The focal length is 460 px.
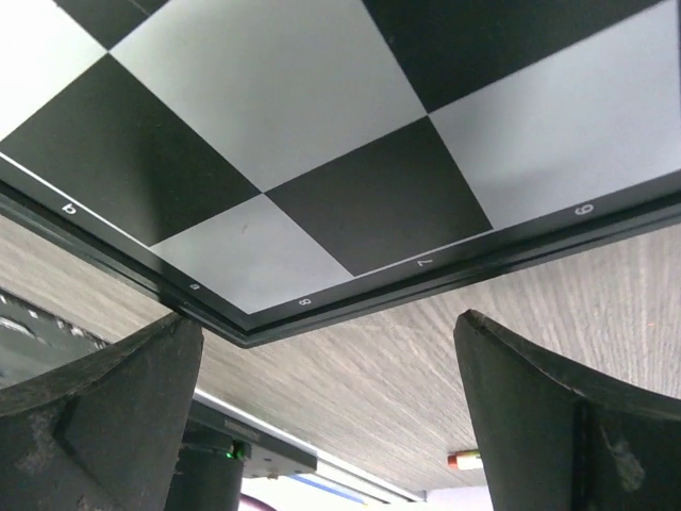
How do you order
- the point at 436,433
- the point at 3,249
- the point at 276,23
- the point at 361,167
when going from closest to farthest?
1. the point at 276,23
2. the point at 361,167
3. the point at 3,249
4. the point at 436,433

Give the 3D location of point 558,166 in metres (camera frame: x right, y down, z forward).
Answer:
(0.045, -0.018, 0.095)

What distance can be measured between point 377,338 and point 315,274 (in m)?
0.071

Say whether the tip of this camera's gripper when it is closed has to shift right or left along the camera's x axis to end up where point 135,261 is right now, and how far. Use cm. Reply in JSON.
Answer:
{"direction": "left", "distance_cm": 5.1}

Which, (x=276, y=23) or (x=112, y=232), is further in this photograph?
(x=112, y=232)

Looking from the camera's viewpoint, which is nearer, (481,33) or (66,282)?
(481,33)

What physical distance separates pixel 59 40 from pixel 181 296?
0.078 meters

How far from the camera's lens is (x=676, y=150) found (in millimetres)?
91

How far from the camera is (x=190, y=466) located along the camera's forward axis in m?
0.255

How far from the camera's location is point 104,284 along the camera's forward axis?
0.158 meters

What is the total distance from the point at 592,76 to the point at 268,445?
11.32 inches

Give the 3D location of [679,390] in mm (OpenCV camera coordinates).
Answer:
(171, 68, 230)

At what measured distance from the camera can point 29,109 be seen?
0.083 metres

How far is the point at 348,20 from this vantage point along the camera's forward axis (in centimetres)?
7.1

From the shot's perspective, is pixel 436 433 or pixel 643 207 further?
pixel 436 433

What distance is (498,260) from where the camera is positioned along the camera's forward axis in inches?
4.61

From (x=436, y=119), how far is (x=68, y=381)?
3.35 inches

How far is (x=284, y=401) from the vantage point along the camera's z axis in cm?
25.2

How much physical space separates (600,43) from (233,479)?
27.8 centimetres

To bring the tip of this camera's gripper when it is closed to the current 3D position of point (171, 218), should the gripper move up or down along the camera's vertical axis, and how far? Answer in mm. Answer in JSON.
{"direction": "up", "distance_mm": 29}

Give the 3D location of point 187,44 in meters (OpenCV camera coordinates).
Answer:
(-0.024, -0.034, 0.074)

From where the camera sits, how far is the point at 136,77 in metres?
0.078

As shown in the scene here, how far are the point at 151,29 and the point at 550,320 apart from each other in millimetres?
162

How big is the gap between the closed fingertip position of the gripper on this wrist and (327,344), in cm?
4.7

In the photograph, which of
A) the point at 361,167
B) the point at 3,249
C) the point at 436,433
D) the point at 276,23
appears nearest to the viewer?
the point at 276,23

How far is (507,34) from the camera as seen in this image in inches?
2.87

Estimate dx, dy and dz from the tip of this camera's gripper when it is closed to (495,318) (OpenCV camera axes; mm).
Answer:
(62, 4, 24)
